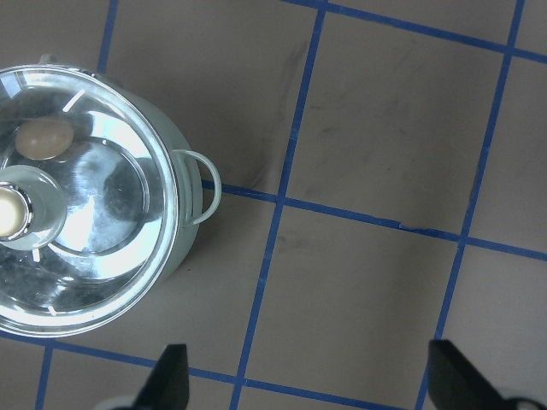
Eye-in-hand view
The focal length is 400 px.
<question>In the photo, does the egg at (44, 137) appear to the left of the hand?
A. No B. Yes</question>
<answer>B. Yes</answer>
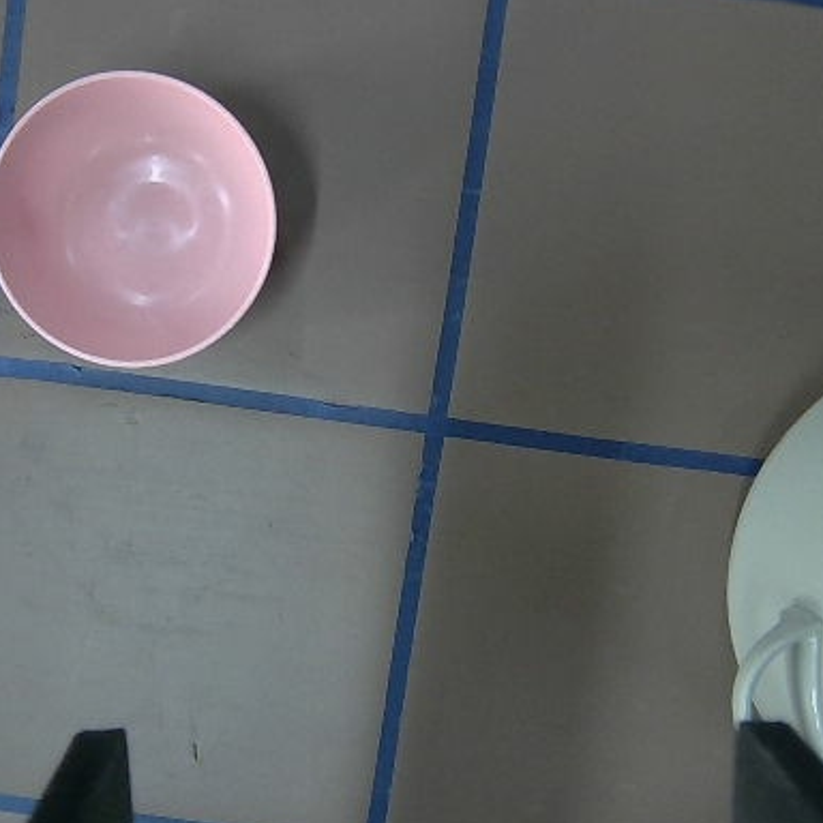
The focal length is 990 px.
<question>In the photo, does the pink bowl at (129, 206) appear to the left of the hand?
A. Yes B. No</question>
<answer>A. Yes</answer>
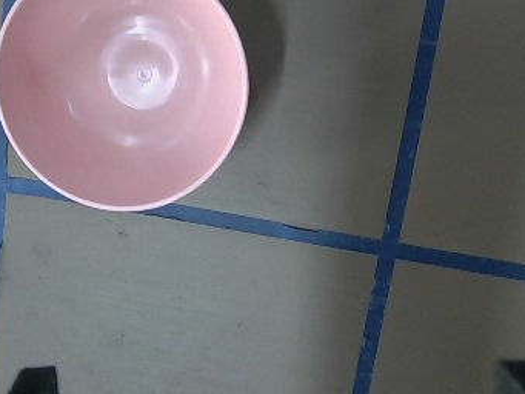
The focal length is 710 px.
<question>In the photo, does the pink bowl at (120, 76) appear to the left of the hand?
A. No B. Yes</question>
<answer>B. Yes</answer>
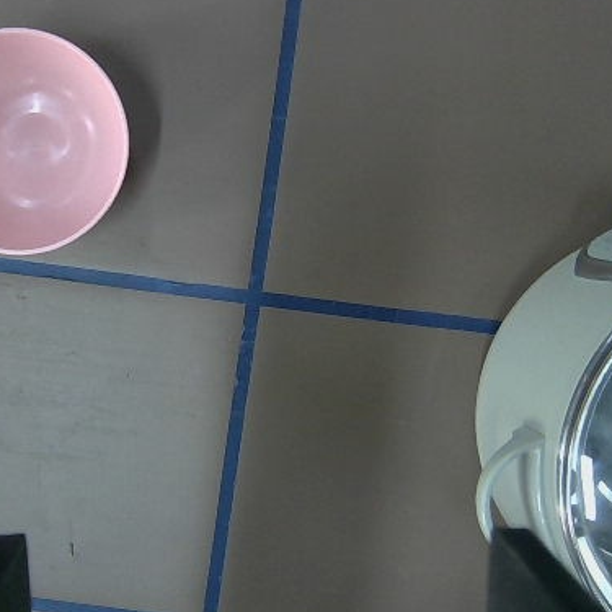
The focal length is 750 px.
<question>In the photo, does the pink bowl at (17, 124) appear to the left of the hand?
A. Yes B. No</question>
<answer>A. Yes</answer>
